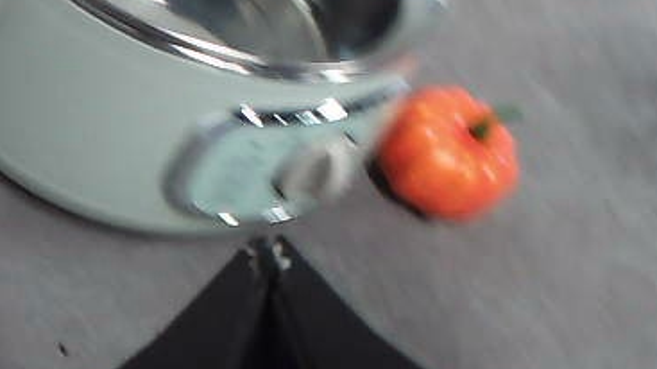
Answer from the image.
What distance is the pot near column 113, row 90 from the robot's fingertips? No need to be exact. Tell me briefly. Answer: The pot near column 113, row 90 is 19 centimetres away.
